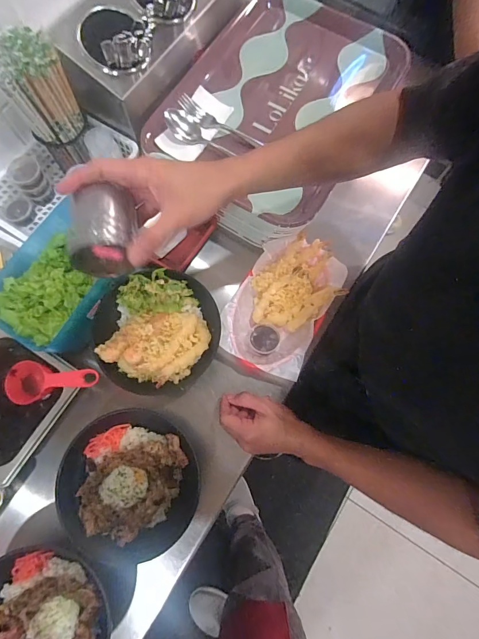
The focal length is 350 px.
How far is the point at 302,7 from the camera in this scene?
64.2cm

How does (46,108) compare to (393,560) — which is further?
(393,560)

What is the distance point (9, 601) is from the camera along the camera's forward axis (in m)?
0.43

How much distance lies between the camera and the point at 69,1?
0.56 m

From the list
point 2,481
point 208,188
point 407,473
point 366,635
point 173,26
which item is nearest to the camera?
point 208,188

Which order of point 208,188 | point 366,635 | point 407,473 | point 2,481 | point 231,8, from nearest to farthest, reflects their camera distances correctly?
point 208,188 → point 407,473 → point 2,481 → point 231,8 → point 366,635

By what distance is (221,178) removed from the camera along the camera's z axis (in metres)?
0.34

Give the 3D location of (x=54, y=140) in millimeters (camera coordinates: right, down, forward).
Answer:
(-288, -279, 550)

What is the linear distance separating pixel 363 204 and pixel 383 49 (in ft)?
0.85

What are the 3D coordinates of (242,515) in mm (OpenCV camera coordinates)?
(8, 626, 1124)

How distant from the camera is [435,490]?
374 mm

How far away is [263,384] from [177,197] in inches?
12.83

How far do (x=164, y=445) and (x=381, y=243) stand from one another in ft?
1.63

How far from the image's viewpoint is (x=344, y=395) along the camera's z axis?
50.8 centimetres

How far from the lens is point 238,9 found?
653 mm

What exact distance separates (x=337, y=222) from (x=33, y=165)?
1.730ft

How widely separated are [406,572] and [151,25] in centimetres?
159.3

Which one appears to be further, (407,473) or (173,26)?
(173,26)

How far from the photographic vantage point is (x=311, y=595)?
1130mm

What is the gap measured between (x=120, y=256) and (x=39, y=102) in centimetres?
33.8

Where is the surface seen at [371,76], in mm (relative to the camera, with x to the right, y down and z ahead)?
(233, -429, 621)

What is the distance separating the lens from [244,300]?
23.13 inches
